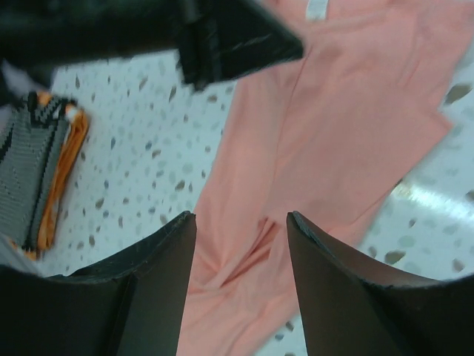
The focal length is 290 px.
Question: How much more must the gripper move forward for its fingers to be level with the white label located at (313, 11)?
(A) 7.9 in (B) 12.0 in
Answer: (B)

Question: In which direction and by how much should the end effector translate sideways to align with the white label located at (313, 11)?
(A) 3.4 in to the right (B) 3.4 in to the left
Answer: (A)

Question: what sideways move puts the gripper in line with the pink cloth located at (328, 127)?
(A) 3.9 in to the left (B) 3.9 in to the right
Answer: (B)

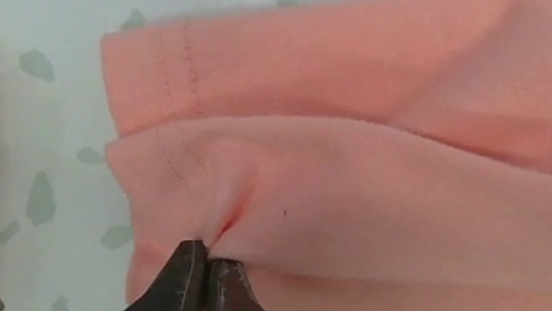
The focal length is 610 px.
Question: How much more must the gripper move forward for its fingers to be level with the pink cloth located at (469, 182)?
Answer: 0.3 in

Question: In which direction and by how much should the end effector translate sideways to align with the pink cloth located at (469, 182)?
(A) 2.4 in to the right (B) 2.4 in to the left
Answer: (A)

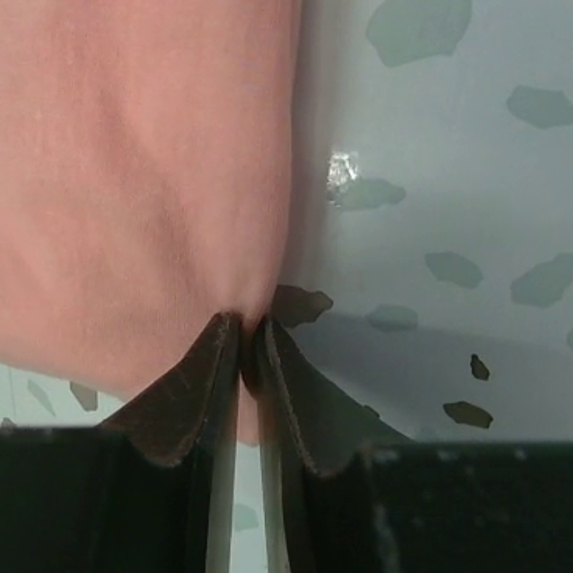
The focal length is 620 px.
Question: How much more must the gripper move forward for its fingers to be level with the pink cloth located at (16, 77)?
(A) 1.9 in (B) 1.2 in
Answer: (A)

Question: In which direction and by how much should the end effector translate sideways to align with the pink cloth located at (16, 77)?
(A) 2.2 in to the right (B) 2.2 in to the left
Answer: (B)

